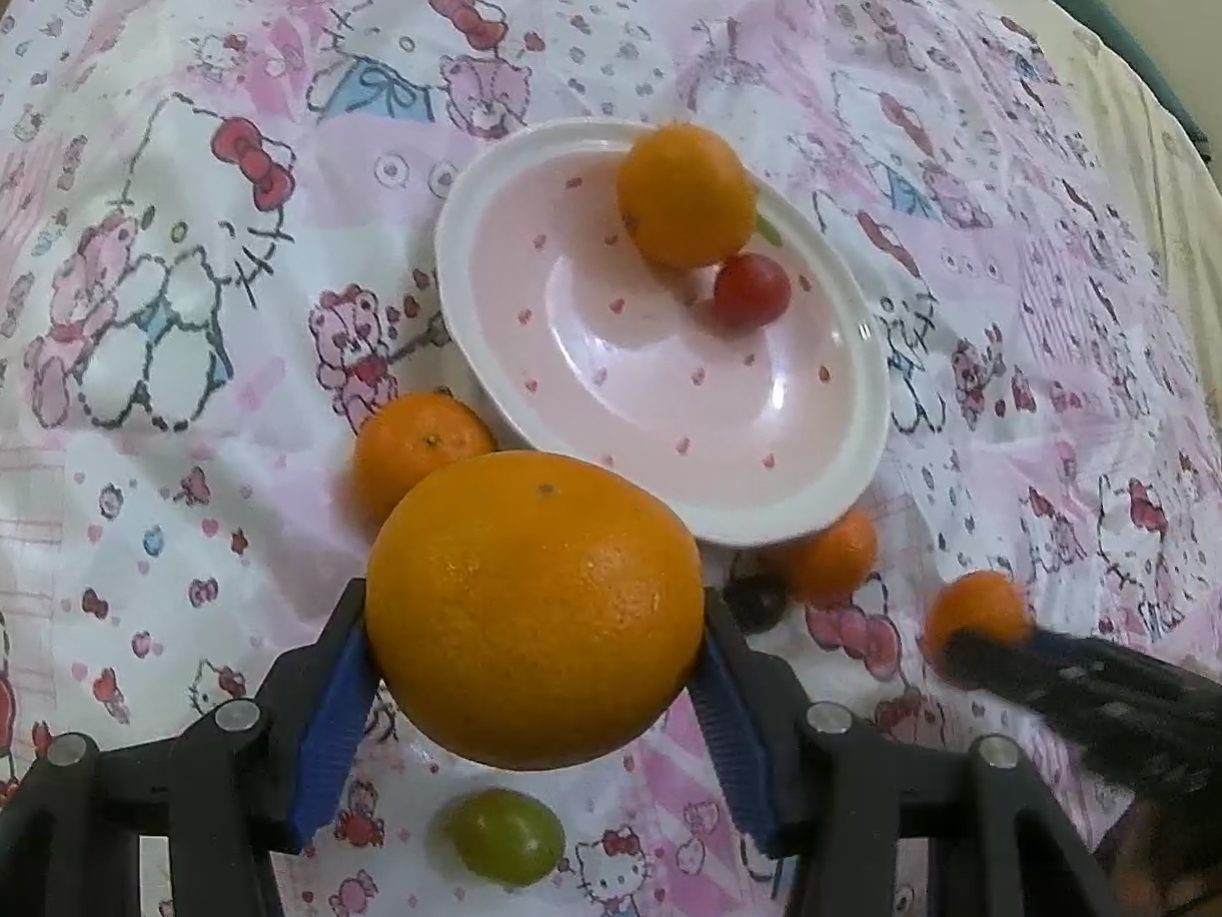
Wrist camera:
The large orange at (535, 595) has a width of 2.3 inches.
Comparing the large orange at (535, 595) with the patterned bedcover, the object at greater depth is the patterned bedcover.
